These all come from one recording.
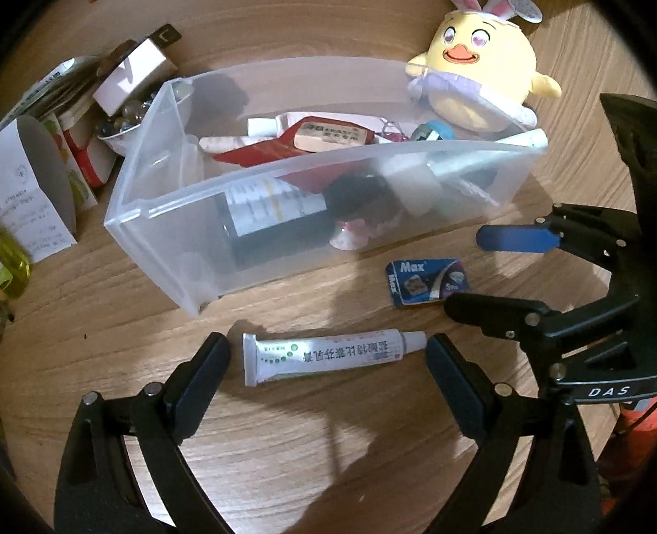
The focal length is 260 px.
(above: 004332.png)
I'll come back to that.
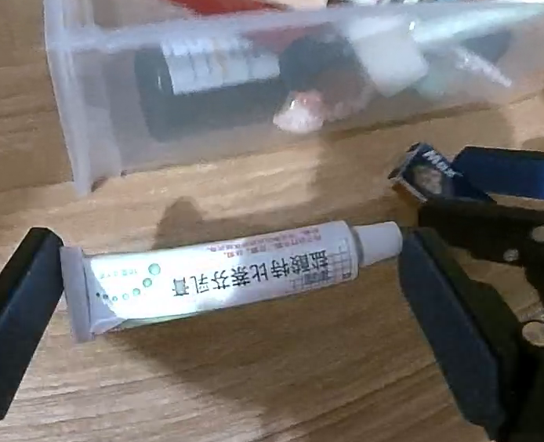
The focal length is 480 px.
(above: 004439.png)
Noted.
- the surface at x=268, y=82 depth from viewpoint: 16.5cm
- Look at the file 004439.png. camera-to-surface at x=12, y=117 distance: 18.8cm
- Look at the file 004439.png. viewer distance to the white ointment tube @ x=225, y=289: 11.4cm
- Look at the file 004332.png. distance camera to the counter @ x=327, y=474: 8.7cm
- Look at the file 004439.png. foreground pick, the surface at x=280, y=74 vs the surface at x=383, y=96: The surface at x=280, y=74
